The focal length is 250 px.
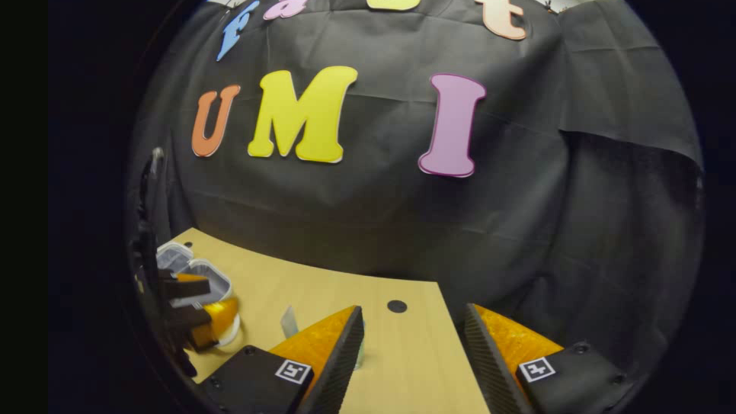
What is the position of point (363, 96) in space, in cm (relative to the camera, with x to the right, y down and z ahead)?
(-2.6, -36.2, 63.8)

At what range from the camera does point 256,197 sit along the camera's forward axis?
2.429 ft

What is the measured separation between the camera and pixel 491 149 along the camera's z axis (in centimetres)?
65.9

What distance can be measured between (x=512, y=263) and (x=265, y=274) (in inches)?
34.11

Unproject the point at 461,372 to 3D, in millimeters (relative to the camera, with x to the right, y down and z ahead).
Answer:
(172, 396, 364)

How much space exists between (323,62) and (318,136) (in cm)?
29.0

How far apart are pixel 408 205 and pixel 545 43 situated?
0.958 m

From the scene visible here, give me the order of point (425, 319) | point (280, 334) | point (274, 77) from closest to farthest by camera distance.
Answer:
point (280, 334) < point (425, 319) < point (274, 77)

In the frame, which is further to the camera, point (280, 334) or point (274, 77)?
point (274, 77)

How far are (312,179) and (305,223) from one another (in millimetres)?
155

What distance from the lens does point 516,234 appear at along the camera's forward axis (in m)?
0.715

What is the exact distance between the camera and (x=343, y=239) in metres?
0.743

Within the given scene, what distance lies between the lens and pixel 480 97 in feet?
1.955

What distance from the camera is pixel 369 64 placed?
62.5cm

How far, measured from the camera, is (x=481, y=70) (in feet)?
1.948

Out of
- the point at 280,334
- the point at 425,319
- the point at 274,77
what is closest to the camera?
the point at 280,334

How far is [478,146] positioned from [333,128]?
1.431 ft

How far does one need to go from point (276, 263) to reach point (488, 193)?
2.480ft

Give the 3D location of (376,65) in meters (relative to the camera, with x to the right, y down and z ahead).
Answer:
(0.001, -0.490, 0.623)

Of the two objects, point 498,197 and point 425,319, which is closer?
point 425,319

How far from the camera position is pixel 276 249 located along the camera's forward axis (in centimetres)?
78.5

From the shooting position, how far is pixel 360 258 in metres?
0.759

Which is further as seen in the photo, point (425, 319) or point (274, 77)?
point (274, 77)
